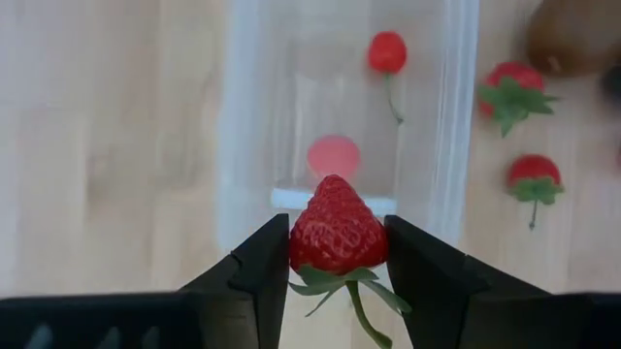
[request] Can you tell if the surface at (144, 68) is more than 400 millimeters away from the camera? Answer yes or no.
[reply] no
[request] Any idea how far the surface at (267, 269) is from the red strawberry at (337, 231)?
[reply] roughly 27 millimeters
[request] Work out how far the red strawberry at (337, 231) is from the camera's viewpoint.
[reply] roughly 88 millimeters
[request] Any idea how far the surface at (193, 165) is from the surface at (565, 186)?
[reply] roughly 246 millimeters
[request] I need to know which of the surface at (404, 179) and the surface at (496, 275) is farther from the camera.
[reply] the surface at (404, 179)
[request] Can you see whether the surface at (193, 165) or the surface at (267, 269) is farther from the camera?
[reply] the surface at (193, 165)
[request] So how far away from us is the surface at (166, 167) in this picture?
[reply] roughly 211 millimeters
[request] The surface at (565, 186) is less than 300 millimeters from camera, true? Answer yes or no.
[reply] yes
